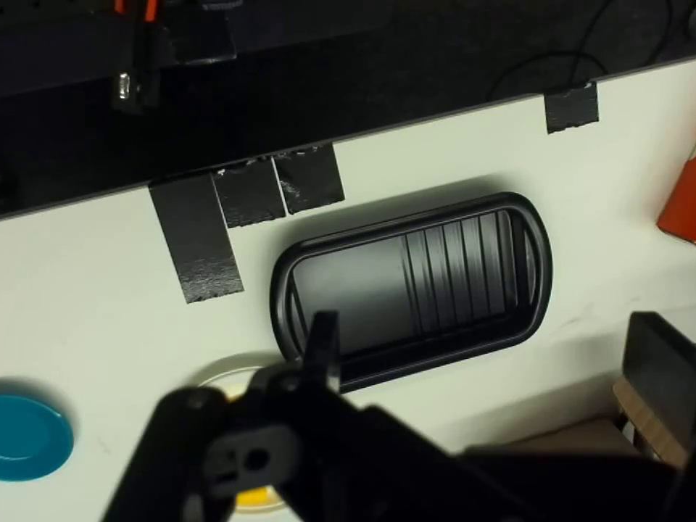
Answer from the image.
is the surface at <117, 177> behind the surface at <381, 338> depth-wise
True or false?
true
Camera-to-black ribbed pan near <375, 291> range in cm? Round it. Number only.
48
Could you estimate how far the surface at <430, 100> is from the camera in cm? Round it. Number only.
109
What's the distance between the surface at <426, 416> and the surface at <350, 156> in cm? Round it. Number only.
29
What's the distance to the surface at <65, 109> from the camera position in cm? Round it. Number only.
100
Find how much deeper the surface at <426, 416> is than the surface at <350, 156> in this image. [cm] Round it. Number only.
11
